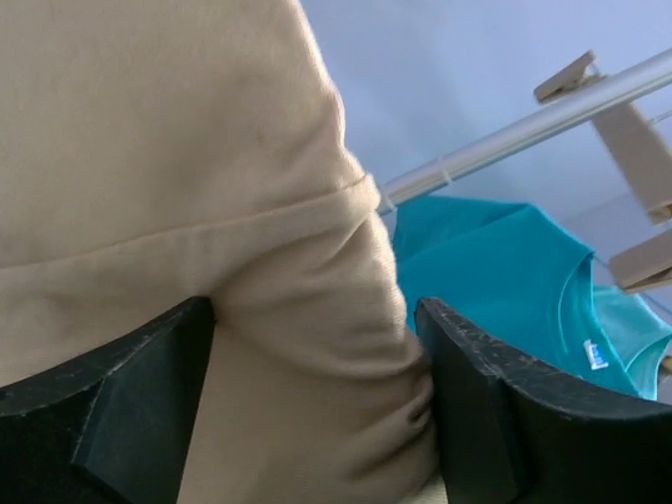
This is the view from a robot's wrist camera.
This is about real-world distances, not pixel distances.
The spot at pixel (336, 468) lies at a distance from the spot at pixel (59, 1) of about 16 centimetres.
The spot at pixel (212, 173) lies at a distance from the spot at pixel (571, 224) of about 88 centimetres.
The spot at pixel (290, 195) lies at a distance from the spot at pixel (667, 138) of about 82 centimetres.
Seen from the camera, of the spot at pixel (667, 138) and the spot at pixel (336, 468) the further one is the spot at pixel (667, 138).
